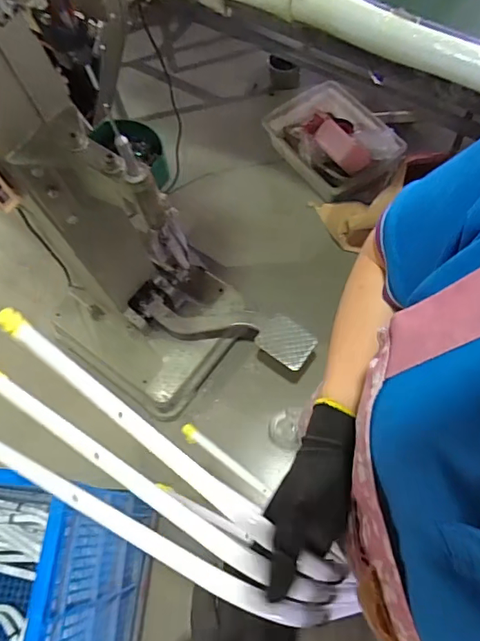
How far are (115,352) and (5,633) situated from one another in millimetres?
780

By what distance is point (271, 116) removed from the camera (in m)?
2.06

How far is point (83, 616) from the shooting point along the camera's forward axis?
3.029 feet

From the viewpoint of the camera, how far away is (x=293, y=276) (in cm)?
177.4

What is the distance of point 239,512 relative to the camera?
0.38 m

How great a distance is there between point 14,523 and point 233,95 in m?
2.11

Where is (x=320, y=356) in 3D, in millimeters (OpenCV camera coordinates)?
(286, 126, 1640)

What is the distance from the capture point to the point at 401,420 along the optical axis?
249 mm

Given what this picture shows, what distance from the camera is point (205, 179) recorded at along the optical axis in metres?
2.03

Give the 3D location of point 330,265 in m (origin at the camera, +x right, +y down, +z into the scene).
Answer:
(0.349, -0.214, 1.770)

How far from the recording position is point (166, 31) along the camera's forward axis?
2462mm

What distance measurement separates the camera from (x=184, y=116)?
7.749 feet

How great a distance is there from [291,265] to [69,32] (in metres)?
1.36

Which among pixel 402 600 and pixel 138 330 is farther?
pixel 138 330

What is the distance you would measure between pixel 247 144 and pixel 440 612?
7.588 ft

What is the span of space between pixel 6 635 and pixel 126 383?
27.63 inches

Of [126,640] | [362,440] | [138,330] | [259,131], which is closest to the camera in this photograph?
[362,440]

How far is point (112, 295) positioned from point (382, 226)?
1095 mm

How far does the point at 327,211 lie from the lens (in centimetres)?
183.9

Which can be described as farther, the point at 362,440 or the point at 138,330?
the point at 138,330

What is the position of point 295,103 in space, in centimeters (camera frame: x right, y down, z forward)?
(25.4, -98.0, 207.2)

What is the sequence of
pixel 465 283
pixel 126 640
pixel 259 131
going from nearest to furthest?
pixel 465 283 < pixel 126 640 < pixel 259 131
